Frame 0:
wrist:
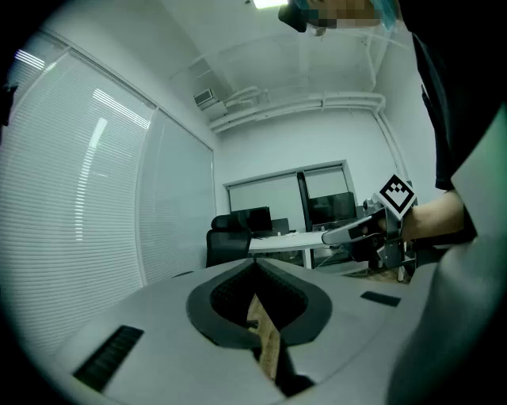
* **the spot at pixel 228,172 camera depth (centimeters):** 233
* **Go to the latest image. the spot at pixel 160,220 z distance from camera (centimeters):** 101
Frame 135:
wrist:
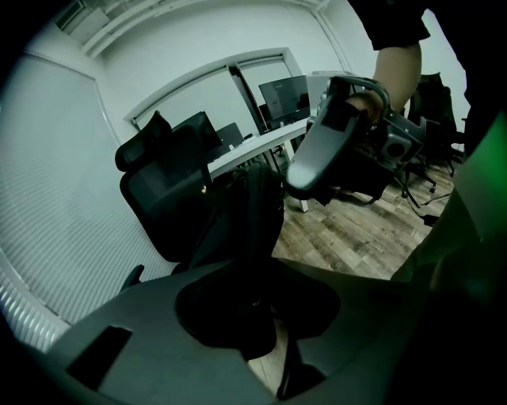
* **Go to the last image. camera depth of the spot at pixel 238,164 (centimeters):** 80
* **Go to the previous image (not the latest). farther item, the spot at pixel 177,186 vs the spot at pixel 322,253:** spot at pixel 322,253
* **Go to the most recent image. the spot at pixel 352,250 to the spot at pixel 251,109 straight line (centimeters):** 186
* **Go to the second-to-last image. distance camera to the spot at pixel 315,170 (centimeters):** 204
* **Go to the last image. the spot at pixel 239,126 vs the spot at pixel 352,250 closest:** spot at pixel 352,250
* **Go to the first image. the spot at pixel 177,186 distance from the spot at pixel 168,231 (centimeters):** 52
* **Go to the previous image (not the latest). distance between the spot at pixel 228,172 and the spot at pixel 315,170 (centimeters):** 167
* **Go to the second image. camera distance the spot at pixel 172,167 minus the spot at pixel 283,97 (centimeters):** -57
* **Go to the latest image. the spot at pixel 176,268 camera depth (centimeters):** 58
